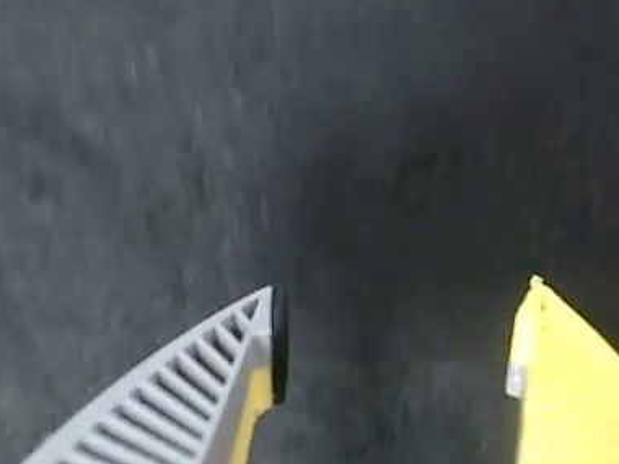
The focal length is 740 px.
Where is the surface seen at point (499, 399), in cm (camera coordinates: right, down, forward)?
(3.7, 3.2, 14.5)

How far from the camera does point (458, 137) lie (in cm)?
13.8

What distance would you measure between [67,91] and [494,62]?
0.262 feet

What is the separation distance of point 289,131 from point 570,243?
0.188 feet

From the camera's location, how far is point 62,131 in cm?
14.0

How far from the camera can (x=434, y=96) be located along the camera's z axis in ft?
0.449

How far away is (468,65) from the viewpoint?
0.136 m

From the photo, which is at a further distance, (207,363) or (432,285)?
(432,285)

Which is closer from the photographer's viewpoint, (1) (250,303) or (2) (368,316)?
(1) (250,303)

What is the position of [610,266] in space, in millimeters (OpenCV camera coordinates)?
(57, 6, 141)

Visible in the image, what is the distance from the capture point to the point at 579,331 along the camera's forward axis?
0.364 feet

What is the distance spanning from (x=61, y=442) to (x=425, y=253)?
7.5cm

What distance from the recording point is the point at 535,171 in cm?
13.9

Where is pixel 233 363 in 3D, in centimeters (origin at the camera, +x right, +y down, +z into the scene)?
(-1.1, 1.9, 10.6)

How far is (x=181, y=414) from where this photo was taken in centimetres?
9.8

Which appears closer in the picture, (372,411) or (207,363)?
(207,363)

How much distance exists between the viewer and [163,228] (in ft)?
0.465

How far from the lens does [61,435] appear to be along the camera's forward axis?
0.305ft

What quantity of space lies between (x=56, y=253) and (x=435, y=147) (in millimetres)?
75

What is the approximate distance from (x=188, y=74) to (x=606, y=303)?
0.297 ft
